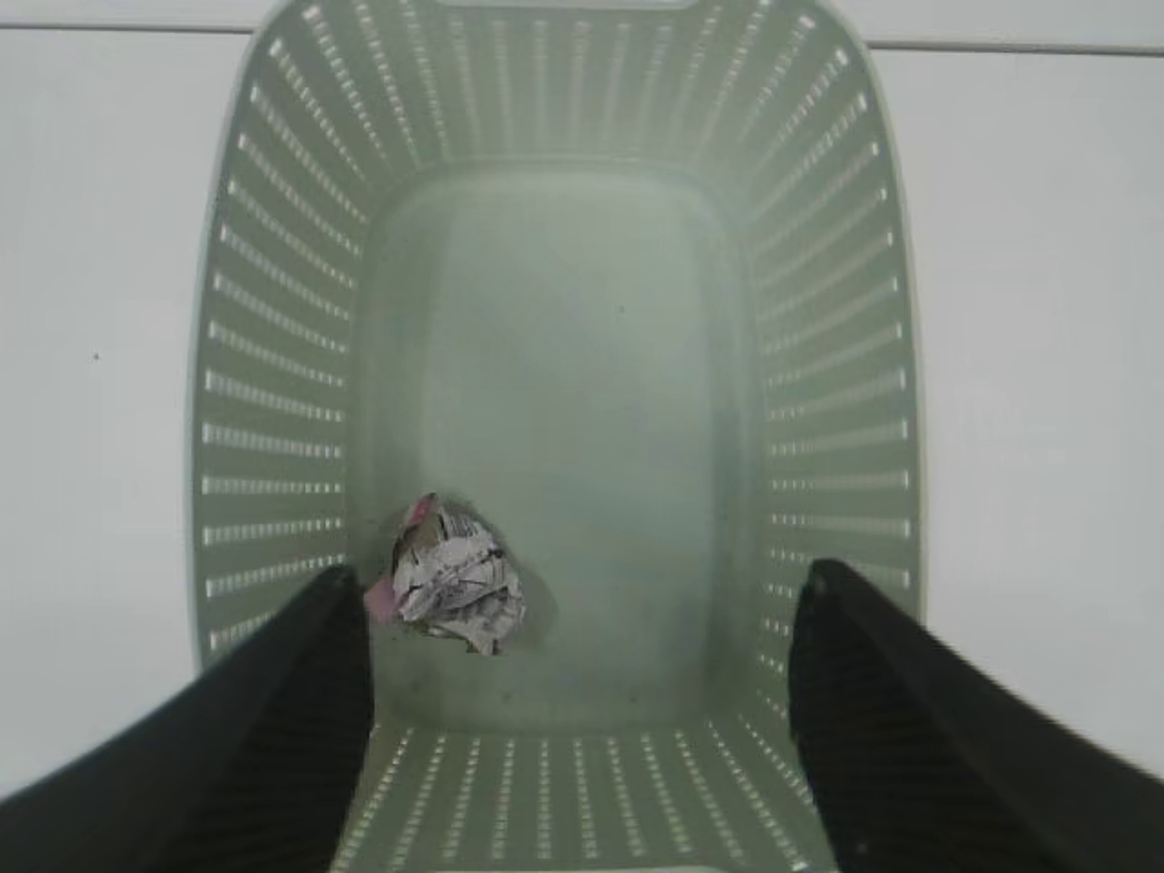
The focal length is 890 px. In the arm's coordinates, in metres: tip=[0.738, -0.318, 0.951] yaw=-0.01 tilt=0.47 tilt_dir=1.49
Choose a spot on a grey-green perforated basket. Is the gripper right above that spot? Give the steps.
Grey-green perforated basket: at (559, 264)
Where the gripper would land: (550, 506)
Gap right in the picture ~ 0.003 m
Gap up in the picture ~ 0.078 m
Picture right, in the arm's axes = (cos(yaw), sin(yaw)) = (cos(-0.01), sin(-0.01)) = (1.000, -0.010)
Picture up, in the arm's axes = (-sin(yaw), cos(yaw)) = (0.010, 1.000)
Move = gap right * picture right + gap up * picture up = 0.003 * (1.000, -0.010) + 0.078 * (0.010, 1.000) = (0.004, 0.078) m
New position = tip + move = (0.738, -0.318) + (0.004, 0.078) = (0.742, -0.240) m
Length of the move = sqrt(0.004**2 + 0.078**2) = 0.078 m
Lined up (within 0.02 m)? 0.078 >= 0.02, so no
